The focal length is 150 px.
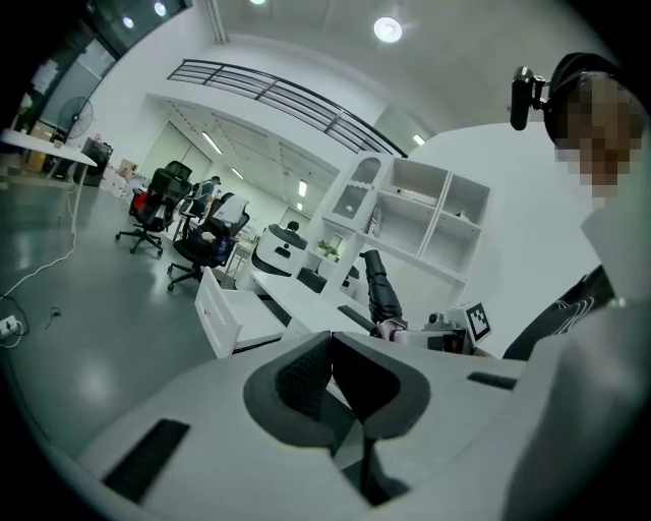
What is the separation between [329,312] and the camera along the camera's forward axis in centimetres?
82.5

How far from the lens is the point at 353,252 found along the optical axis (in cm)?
106.4

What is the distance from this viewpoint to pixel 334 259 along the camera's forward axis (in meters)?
1.031

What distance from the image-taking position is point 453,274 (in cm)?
65.2

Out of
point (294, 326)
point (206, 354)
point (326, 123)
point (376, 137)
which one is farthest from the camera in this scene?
point (376, 137)

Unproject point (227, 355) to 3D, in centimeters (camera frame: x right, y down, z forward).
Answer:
(-33.6, 32.8, 41.1)

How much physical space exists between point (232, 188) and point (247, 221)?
173.82 inches

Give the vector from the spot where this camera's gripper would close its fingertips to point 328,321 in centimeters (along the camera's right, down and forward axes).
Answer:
(-0.4, 25.4, 60.9)

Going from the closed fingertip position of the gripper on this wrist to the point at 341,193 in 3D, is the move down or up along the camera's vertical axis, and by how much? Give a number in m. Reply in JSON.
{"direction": "up", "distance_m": 0.523}

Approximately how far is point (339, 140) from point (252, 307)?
3.013m

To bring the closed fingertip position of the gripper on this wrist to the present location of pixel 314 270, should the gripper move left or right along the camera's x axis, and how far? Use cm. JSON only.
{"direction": "left", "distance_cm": 11.3}

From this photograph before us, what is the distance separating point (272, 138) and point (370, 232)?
2810 mm

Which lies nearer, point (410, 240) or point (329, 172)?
point (410, 240)

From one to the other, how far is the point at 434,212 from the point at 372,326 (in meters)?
0.777

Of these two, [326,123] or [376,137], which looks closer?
[326,123]

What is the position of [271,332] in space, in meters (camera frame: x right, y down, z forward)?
(-0.241, 0.318, 0.600)

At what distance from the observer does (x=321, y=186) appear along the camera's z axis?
12.600ft

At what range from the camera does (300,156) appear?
289.0 centimetres

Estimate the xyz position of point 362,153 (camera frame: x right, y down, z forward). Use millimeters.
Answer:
(279, -834, 1059)

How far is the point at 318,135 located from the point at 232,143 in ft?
10.358

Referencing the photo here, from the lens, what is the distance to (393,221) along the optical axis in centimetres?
109.2

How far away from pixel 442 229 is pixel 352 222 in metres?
0.625

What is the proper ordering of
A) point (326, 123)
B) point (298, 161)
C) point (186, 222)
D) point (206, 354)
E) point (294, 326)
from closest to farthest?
1. point (294, 326)
2. point (206, 354)
3. point (186, 222)
4. point (326, 123)
5. point (298, 161)

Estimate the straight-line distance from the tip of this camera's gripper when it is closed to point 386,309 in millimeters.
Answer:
140

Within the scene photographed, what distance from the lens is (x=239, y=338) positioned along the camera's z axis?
48.0 centimetres

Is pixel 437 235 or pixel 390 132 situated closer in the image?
pixel 437 235

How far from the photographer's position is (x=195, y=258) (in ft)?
3.887
